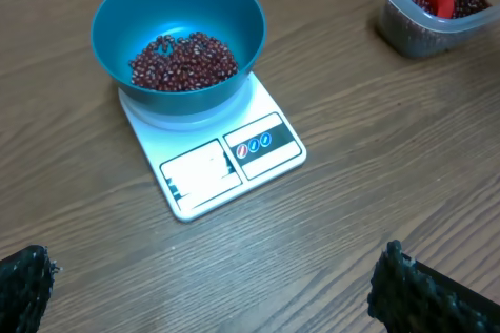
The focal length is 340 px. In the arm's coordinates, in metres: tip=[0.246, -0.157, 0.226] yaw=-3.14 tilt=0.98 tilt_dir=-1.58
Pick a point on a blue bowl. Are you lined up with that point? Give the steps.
Blue bowl: at (176, 2)
Spot straight below the gripper: (211, 317)
Offset right in the picture ≈ -0.047 m
Offset up in the picture ≈ 0.317 m
Picture right, in the arm's axes = (cos(yaw), sin(yaw)) = (cos(-3.14), sin(-3.14)) = (-1.000, -0.002)
Picture up, in the arm's axes = (-sin(yaw), cos(yaw)) = (0.002, -1.000)
Move = offset right · picture right + offset up · picture up = -0.047 · (-1.000, -0.002) + 0.317 · (0.002, -1.000) = (0.048, -0.317) m
Target = tip + move = (0.246, -0.157) + (0.048, -0.317) = (0.294, -0.474) m
Distance to move = √(0.048² + (-0.317)²) = 0.321 m
Lined up (within 0.02 m)? 0.321 ≥ 0.02, so no
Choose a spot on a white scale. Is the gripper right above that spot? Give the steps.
White scale: at (218, 150)
Spot straight below the gripper: (211, 317)
Offset right in the picture ≈ 0.003 m
Offset up in the picture ≈ 0.155 m
Picture right, in the arm's axes = (cos(yaw), sin(yaw)) = (cos(-3.14), sin(-3.14)) = (-1.000, -0.002)
Picture up, in the arm's axes = (-sin(yaw), cos(yaw)) = (0.002, -1.000)
Move = offset right · picture right + offset up · picture up = 0.003 · (-1.000, -0.002) + 0.155 · (0.002, -1.000) = (-0.003, -0.155) m
Target = tip + move = (0.246, -0.157) + (-0.003, -0.155) = (0.243, -0.312) m
Distance to move = √((-0.003)² + (-0.155)²) = 0.155 m
Lined up (within 0.02 m)? 0.155 ≥ 0.02, so no
